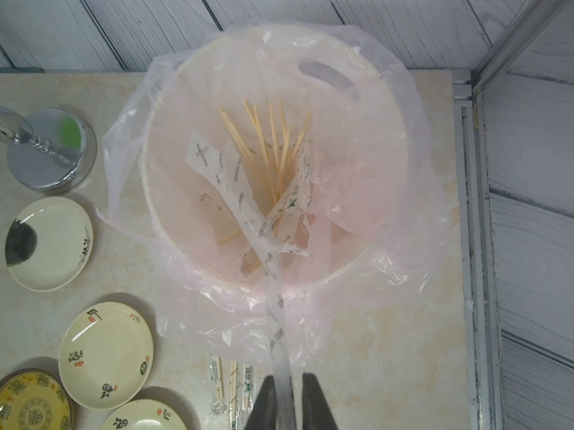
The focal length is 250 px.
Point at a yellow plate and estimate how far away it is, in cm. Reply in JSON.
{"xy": [28, 418], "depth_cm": 39.6}
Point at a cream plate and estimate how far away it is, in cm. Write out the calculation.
Position in the image: (107, 343)
Opposite edges: (64, 337), (147, 375)
Size in the image = √((147 − 64)² + (375 − 337)²) = 91 px
Real size ≈ 15.0 cm
Distance = focal length × real size / size in the image = 250 × 15.0 / 91 = 41.2 cm
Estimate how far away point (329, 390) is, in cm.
38.0
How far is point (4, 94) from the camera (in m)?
0.49
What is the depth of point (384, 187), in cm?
18.3
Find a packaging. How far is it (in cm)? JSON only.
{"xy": [371, 202], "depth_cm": 18.8}
